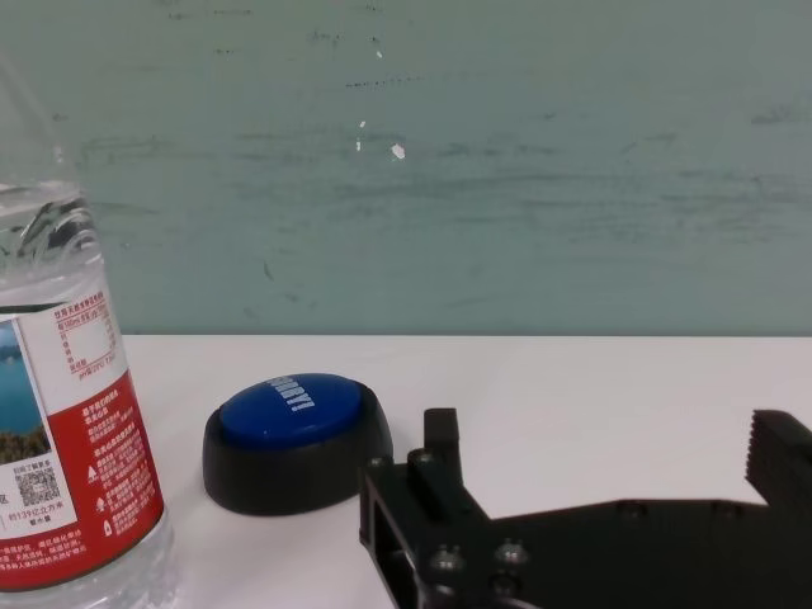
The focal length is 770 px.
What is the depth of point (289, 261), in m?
0.530
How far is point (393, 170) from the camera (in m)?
0.487
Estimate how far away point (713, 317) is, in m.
0.466
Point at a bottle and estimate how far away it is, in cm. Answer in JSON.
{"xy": [76, 430], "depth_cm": 22.9}
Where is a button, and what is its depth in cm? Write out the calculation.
Location: (294, 425)
Edge pixels: (203, 455), (389, 432)
Span in pixels = sqrt((389 - 203)^2 + (455 - 432)^2) = 187 px
Actual span ≈ 8.3 cm
Depth = focal length * actual span / span in pixels = 770 * 8.3 / 187 = 34.2 cm
